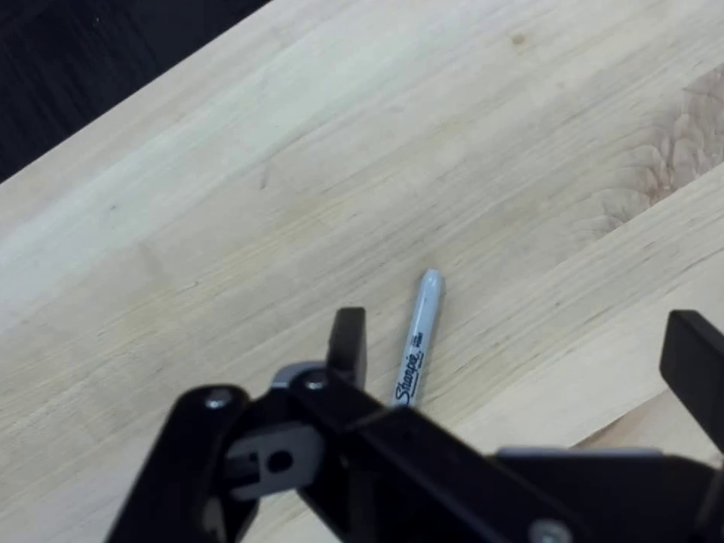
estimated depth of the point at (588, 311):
276 millimetres
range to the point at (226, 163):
298 millimetres
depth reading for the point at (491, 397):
285 millimetres
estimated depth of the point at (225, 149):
298 millimetres
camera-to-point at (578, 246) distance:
276 millimetres
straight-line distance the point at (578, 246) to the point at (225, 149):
191 millimetres
